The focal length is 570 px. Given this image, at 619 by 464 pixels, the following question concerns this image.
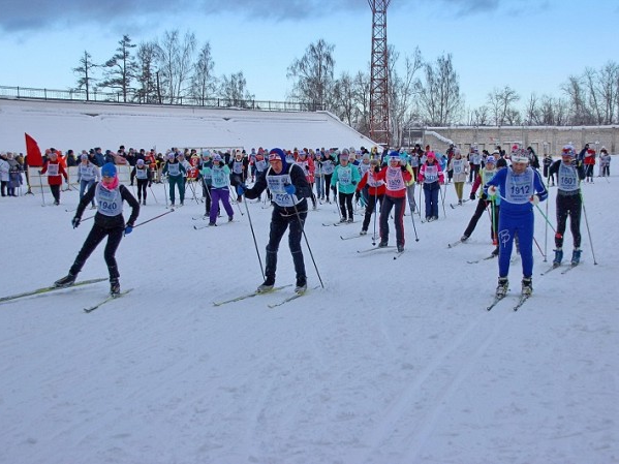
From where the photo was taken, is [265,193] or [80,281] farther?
[265,193]

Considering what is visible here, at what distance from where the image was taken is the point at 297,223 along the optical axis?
8.04 m

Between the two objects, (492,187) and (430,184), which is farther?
(430,184)

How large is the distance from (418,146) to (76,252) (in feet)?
54.3

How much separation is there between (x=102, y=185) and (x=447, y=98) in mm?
70370

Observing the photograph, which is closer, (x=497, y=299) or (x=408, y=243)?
(x=497, y=299)

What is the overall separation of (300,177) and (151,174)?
57.8ft

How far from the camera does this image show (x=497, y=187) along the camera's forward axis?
8041 mm

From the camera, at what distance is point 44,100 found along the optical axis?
132 ft

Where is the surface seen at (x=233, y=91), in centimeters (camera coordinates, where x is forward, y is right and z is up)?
(7043, -935, 1721)

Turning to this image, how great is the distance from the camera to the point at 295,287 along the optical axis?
27.2 ft

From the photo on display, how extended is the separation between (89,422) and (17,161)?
23.5 metres

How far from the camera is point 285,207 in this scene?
801 centimetres

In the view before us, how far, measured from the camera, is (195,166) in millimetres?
22454

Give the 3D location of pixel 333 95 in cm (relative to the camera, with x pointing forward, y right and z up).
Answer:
(6845, 285, 1630)

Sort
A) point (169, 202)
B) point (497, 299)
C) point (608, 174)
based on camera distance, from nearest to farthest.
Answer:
point (497, 299)
point (169, 202)
point (608, 174)

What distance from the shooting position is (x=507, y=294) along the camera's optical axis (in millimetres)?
7584

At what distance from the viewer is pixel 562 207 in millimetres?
9280

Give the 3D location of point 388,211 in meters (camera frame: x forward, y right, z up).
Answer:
(11.55, 1.59, 0.42)

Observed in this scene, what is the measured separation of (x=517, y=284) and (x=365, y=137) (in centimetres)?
4460

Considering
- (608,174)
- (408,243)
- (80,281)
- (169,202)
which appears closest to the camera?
(80,281)

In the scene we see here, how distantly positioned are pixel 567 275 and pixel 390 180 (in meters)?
3.91

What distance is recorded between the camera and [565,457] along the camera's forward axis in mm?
3518
